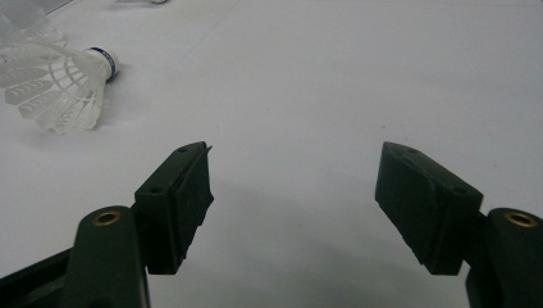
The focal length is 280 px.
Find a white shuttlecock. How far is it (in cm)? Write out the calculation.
Position in the image: (53, 77)
Edge pixels: (55, 130), (60, 46)
Span in pixels = √((60 − 55)² + (130 − 46)²) = 84 px
True span ≈ 5.7 cm
Distance = focal length × true span ÷ span in pixels = 280 × 5.7 ÷ 84 = 19.0 cm
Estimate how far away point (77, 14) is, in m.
0.339
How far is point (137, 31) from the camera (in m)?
0.289
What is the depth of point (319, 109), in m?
0.182
